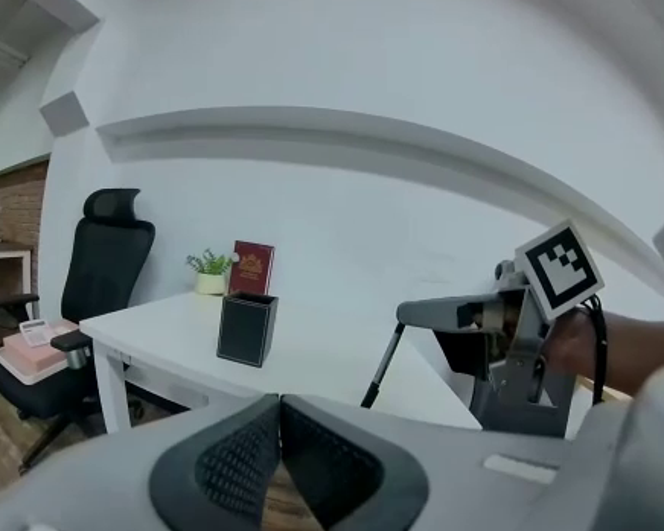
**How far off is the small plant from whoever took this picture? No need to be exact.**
0.81 m.

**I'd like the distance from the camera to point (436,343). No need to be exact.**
0.93 m.

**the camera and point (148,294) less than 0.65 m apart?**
No.

